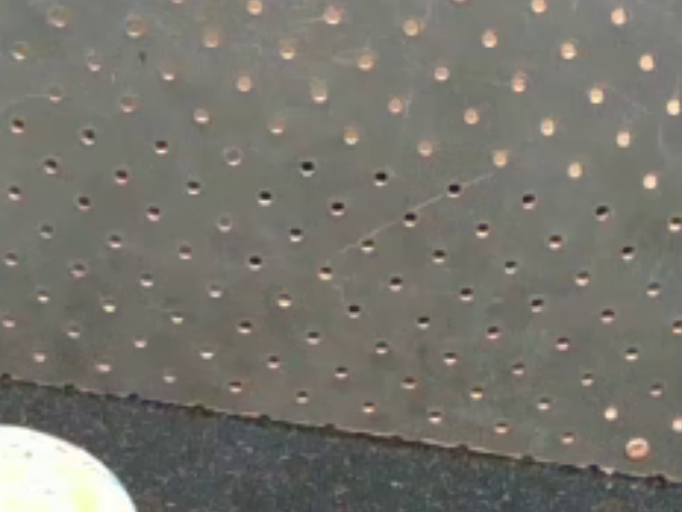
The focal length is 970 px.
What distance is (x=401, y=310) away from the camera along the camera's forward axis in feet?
1.18

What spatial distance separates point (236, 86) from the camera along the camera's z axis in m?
0.33

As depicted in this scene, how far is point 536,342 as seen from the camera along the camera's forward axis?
1.195 ft

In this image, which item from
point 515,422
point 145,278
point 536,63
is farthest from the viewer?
point 515,422

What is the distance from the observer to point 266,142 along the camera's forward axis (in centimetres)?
33.4

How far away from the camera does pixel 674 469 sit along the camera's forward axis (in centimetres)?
38.5

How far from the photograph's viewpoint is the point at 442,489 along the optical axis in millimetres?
359

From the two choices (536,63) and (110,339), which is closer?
(536,63)

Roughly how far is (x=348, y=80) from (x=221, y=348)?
0.362ft

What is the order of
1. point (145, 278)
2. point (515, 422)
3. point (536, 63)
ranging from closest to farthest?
point (536, 63) < point (145, 278) < point (515, 422)

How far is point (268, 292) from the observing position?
35.5 cm

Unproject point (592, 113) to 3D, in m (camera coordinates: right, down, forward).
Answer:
(0.081, -0.047, 0.335)

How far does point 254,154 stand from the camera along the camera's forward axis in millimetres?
336

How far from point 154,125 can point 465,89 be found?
0.11 m

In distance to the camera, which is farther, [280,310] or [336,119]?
[280,310]

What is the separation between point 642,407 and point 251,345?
0.484 feet

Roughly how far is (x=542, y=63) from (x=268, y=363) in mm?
143

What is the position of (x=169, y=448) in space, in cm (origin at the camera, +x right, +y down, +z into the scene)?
(-6.4, 7.1, 35.0)

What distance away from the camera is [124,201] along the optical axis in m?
0.34

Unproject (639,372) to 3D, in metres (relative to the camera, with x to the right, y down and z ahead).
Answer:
(0.108, 0.043, 0.370)

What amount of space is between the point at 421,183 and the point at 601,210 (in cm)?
6.2

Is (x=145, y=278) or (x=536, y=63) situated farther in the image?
(x=145, y=278)

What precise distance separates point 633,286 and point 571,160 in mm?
53
